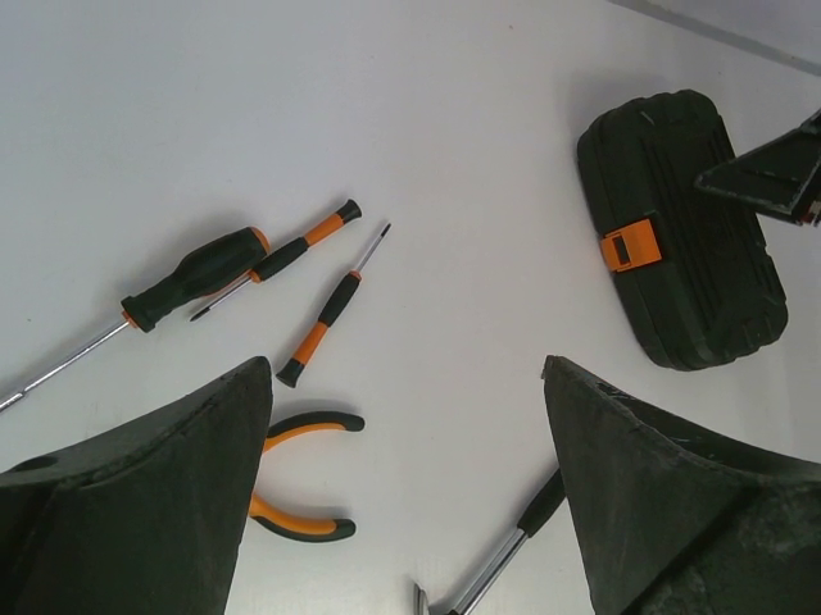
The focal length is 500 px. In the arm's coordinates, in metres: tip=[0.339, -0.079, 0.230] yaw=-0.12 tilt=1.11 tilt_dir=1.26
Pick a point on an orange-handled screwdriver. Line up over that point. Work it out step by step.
Orange-handled screwdriver: pixel (289, 374)
Going straight down, the gripper lands at: (297, 391)
Error right in the picture ≈ -0.007 m
Error up in the picture ≈ 0.011 m
Picture right, in the arm's axes = (cos(yaw), sin(yaw)) = (cos(-0.12), sin(-0.12)) = (0.993, -0.120)
Picture up, in the arm's axes = (-sin(yaw), cos(yaw)) = (0.120, 0.993)
Move = error right · picture right + error up · picture up = -0.007 · (0.993, -0.120) + 0.011 · (0.120, 0.993) = (-0.006, 0.012) m
Target = tip + move = (0.339, -0.079) + (-0.006, 0.012) = (0.333, -0.067) m
Length of the move = √((-0.006)² + 0.012²) = 0.013 m
Lined up already (within 0.02 m)? 0.013 < 0.02, so yes
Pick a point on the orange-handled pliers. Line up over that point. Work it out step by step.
Orange-handled pliers: pixel (305, 531)
Going straight down, the gripper lands at: (297, 391)
Error right in the picture ≈ 0.007 m
Error up in the picture ≈ -0.090 m
Picture right, in the arm's axes = (cos(yaw), sin(yaw)) = (cos(-0.12), sin(-0.12)) = (0.993, -0.120)
Picture up, in the arm's axes = (-sin(yaw), cos(yaw)) = (0.120, 0.993)
Move = error right · picture right + error up · picture up = 0.007 · (0.993, -0.120) + (-0.090) · (0.120, 0.993) = (-0.004, -0.090) m
Target = tip + move = (0.339, -0.079) + (-0.004, -0.090) = (0.335, -0.169) m
Length of the move = √((-0.004)² + (-0.090)²) = 0.090 m
Lined up already (within 0.02 m)? 0.090 ≥ 0.02, so no
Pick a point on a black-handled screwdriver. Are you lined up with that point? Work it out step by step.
Black-handled screwdriver: pixel (223, 259)
Going straight down, the gripper lands at: (297, 391)
Error right in the picture ≈ -0.054 m
Error up in the picture ≈ 0.082 m
Picture right, in the arm's axes = (cos(yaw), sin(yaw)) = (cos(-0.12), sin(-0.12)) = (0.993, -0.120)
Picture up, in the arm's axes = (-sin(yaw), cos(yaw)) = (0.120, 0.993)
Move = error right · picture right + error up · picture up = -0.054 · (0.993, -0.120) + 0.082 · (0.120, 0.993) = (-0.044, 0.088) m
Target = tip + move = (0.339, -0.079) + (-0.044, 0.088) = (0.295, 0.009) m
Length of the move = √((-0.044)² + 0.088²) = 0.098 m
Lined up (within 0.02 m)? 0.098 ≥ 0.02, so no
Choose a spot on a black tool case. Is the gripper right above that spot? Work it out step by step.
Black tool case: pixel (697, 281)
Going straight down, the gripper lands at: (297, 391)
Error right in the picture ≈ 0.322 m
Error up in the picture ≈ 0.093 m
Picture right, in the arm's axes = (cos(yaw), sin(yaw)) = (cos(-0.12), sin(-0.12)) = (0.993, -0.120)
Picture up, in the arm's axes = (-sin(yaw), cos(yaw)) = (0.120, 0.993)
Move = error right · picture right + error up · picture up = 0.322 · (0.993, -0.120) + 0.093 · (0.120, 0.993) = (0.331, 0.054) m
Target = tip + move = (0.339, -0.079) + (0.331, 0.054) = (0.670, -0.025) m
Length of the move = √(0.331² + 0.054²) = 0.335 m
Lined up (within 0.02 m)? 0.335 ≥ 0.02, so no
